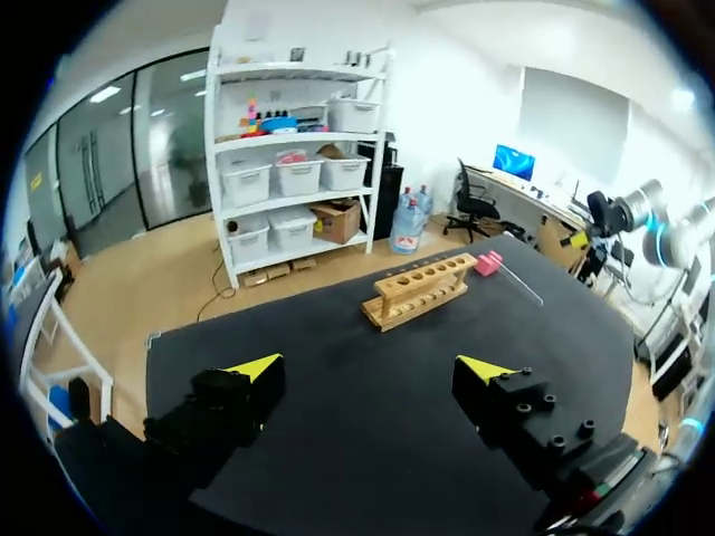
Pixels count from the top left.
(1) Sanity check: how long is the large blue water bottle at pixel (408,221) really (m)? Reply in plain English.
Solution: I make the large blue water bottle at pixel (408,221) about 0.510 m.
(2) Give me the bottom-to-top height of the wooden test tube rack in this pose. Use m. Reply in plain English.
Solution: Its top is 0.084 m up.
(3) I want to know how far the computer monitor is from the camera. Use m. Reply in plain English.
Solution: The depth is 2.303 m.
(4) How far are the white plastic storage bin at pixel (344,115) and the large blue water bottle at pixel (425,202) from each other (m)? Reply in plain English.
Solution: I'd say 1.371 m.
